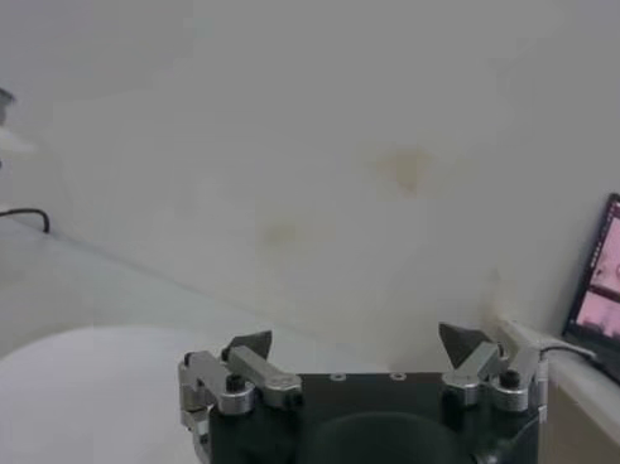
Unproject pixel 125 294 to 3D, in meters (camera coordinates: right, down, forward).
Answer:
(-0.263, 0.090, 0.613)

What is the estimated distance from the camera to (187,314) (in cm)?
61.8

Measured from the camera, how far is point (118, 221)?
708mm

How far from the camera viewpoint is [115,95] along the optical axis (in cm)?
69.2

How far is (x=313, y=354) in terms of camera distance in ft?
2.113

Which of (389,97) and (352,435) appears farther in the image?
(389,97)

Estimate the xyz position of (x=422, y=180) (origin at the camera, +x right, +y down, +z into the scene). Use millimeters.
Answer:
(183, -82, 664)

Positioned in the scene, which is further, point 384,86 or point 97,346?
point 384,86

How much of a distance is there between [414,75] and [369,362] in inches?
18.65

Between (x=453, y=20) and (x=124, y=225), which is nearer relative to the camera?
(x=453, y=20)

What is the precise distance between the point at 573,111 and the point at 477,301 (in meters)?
0.345

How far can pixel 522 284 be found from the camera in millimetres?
679

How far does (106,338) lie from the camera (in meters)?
0.451

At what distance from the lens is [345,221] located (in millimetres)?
682

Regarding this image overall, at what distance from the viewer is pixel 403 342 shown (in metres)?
0.706

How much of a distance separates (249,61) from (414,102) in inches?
10.49

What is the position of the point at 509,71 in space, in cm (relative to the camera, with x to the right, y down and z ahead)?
(31.3, -25.2, 63.3)

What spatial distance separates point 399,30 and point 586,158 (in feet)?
1.198

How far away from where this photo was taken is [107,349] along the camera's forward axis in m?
0.444

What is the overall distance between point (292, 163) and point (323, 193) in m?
0.070

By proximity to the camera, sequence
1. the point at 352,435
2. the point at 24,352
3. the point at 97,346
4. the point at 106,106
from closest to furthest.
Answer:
the point at 352,435 < the point at 24,352 < the point at 97,346 < the point at 106,106

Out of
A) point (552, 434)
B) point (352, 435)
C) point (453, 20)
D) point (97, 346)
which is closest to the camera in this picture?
point (352, 435)

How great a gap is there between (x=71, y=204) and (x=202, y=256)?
0.753 ft
